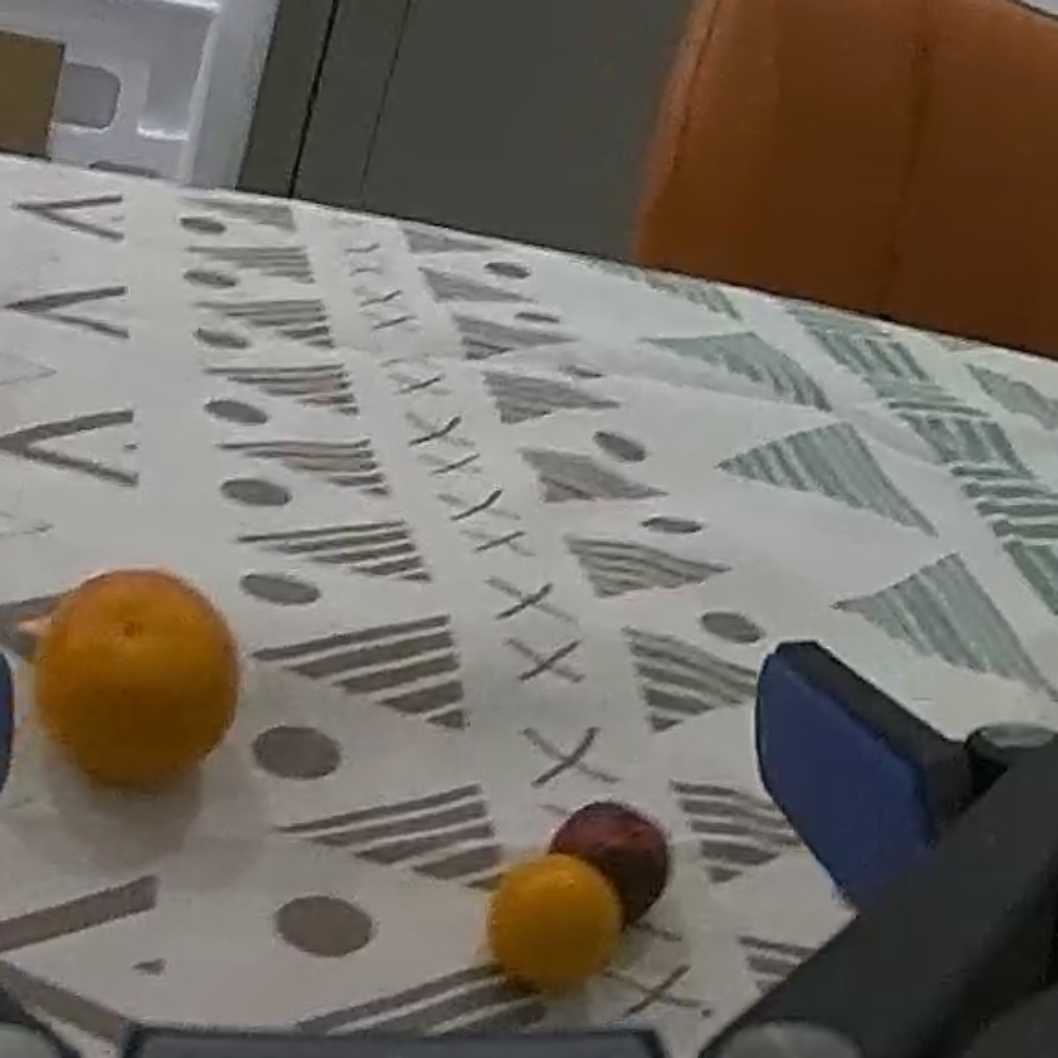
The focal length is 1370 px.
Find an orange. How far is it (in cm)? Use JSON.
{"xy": [133, 656], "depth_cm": 24.9}
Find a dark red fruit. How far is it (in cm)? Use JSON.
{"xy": [612, 840], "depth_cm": 25.2}
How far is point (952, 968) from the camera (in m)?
0.067
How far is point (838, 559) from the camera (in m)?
0.406
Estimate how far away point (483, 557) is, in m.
0.352
